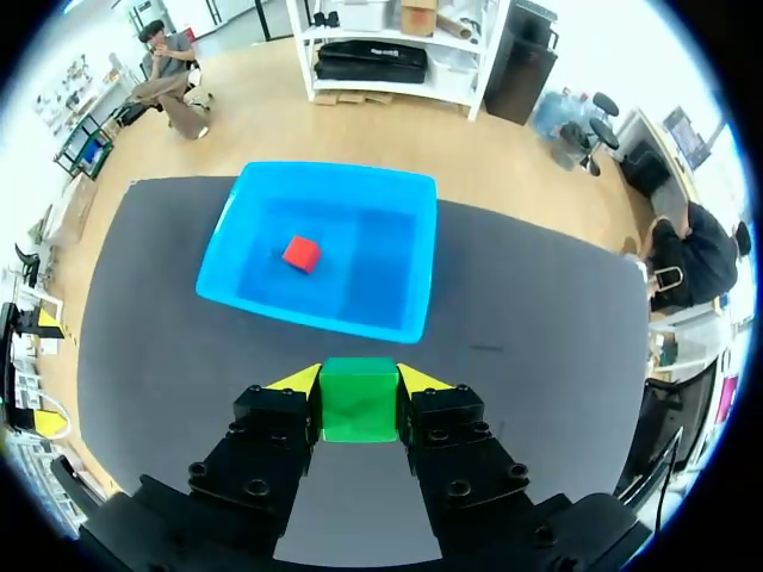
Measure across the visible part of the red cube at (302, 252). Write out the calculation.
Physical size ≈ 3.4 cm
Opposite edges: (296, 267), (309, 239)
Apparent size = √((309 - 296)² + (267 - 239)²) = 31 px
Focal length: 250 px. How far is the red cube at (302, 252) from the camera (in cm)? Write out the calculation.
Distance = focal length · physical size / apparent size = 250 · 3.4 / 31 = 27.4 cm
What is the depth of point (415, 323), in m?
0.203
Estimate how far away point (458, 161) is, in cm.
120.8
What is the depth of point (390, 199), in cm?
28.6
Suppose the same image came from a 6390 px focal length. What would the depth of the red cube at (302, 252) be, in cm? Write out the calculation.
Distance = focal length · physical size / apparent size = 6390 · 3.4 / 31 = 700.8 cm
